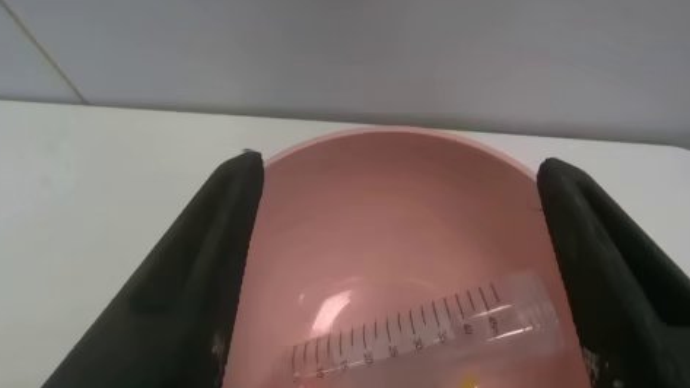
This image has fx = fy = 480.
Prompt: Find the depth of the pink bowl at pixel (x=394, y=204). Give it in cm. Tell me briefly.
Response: Estimated at 20.9 cm.

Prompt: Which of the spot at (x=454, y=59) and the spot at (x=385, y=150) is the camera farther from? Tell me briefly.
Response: I'd go with the spot at (x=454, y=59).

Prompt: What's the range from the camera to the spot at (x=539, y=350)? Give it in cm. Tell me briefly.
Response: It's about 17.7 cm away.

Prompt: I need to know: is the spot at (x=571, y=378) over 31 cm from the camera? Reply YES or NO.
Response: NO.

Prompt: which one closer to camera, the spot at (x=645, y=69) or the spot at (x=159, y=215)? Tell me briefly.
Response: Should be the spot at (x=645, y=69).

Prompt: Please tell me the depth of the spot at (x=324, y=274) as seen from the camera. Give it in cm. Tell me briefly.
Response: Estimated at 21.3 cm.

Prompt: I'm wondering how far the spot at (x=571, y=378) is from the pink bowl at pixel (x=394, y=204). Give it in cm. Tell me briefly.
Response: Roughly 9.5 cm.

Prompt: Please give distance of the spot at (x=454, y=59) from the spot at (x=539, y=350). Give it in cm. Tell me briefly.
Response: Just about 14.0 cm.

